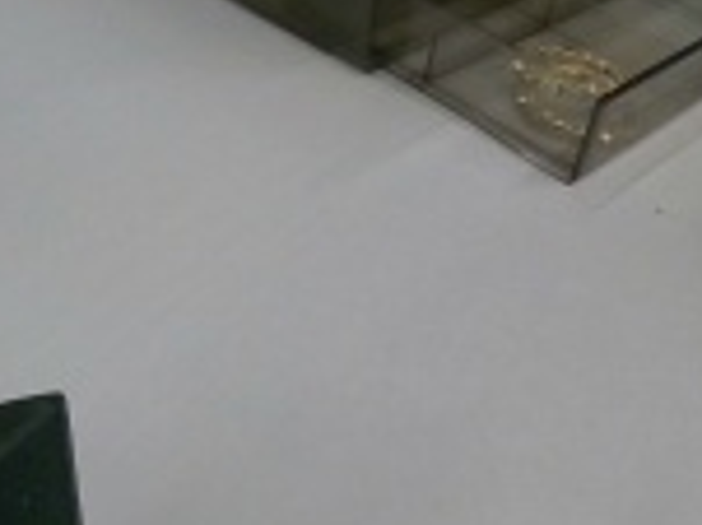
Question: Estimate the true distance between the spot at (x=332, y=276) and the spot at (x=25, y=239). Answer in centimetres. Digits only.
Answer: 7.7

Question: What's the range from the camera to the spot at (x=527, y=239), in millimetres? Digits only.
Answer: 290

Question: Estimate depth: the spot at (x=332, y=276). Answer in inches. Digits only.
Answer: 10.6

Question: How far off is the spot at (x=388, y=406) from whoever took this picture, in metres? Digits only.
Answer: 0.235

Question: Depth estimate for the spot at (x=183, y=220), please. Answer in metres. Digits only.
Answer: 0.281

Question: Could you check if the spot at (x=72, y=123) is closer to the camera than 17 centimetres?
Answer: no

